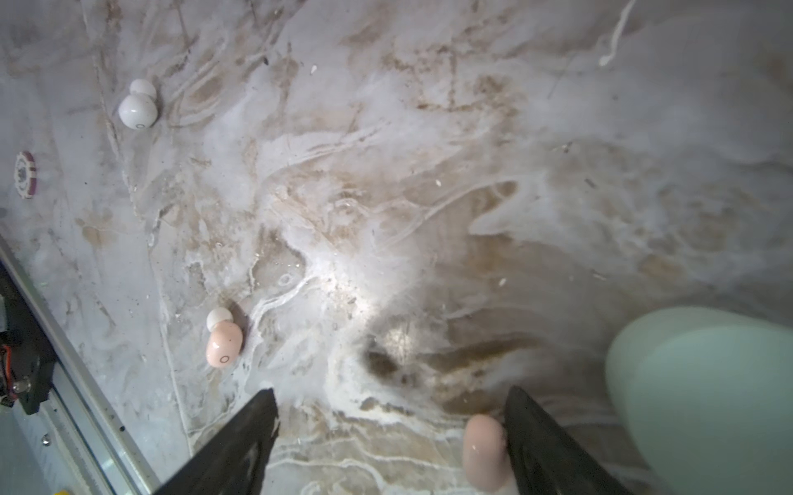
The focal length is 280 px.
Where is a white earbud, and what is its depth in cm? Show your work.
Position in the image: (136, 109)
Opposite edges: (130, 128), (151, 84)
Size in the image = sqrt((151 - 130)^2 + (128 - 84)^2) = 49 px
Actual size: about 2.8 cm
Distance from the camera = focal length * actual size / size in the image = 280 * 2.8 / 49 = 16.0 cm
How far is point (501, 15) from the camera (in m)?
0.093
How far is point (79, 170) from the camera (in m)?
0.216
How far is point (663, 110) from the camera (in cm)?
7.8
